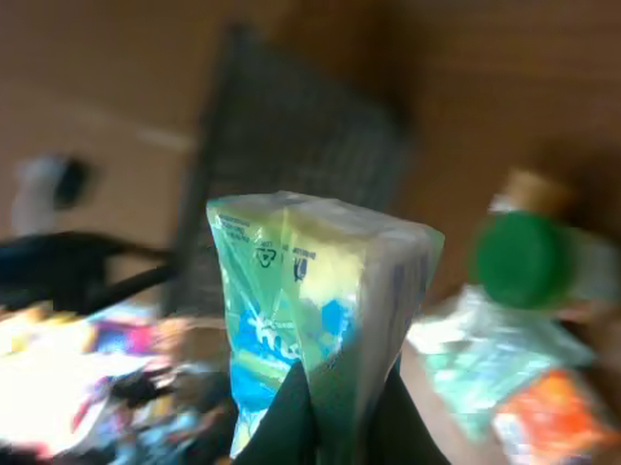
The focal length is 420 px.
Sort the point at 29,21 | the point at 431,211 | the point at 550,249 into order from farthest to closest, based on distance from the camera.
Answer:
the point at 29,21
the point at 431,211
the point at 550,249

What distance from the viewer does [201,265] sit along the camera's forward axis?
54.2 cm

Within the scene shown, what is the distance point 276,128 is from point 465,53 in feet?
0.847

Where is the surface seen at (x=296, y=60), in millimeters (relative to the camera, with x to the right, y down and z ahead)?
(-16, -210, 511)

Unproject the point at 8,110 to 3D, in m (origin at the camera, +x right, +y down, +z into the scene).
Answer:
(-0.551, -0.224, 0.801)

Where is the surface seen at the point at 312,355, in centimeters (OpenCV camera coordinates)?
(0.0, 2.2, 7.4)

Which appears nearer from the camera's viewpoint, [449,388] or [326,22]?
[449,388]

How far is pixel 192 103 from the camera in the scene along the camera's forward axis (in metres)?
0.863

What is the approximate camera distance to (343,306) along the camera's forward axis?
0.229 ft

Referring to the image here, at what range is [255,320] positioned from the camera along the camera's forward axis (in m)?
0.097

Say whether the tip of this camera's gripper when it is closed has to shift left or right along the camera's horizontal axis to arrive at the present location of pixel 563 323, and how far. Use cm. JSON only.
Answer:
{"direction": "right", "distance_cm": 18.6}

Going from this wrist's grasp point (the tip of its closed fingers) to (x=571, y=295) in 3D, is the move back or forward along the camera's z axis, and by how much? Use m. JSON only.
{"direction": "forward", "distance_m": 0.156}

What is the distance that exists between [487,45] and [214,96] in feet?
1.063

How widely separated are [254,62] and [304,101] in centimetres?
7.2

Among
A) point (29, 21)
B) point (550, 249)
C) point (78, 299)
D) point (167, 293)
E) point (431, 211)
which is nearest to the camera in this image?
point (550, 249)

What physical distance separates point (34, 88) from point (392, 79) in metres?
0.653

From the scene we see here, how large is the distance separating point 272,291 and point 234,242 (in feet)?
0.048

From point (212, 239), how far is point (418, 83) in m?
0.375

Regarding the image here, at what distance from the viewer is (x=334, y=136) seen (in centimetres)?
53.2

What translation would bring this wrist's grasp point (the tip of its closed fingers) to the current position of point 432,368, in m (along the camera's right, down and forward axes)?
(0.102, 0.086, 0.271)

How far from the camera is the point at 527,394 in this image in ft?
0.966

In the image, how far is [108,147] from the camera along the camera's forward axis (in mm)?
850

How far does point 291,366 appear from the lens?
3.49 inches

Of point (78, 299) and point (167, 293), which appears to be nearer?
point (78, 299)

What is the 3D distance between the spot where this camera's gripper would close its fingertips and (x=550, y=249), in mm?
205

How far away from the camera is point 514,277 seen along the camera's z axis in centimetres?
26.0

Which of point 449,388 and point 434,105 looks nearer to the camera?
point 449,388
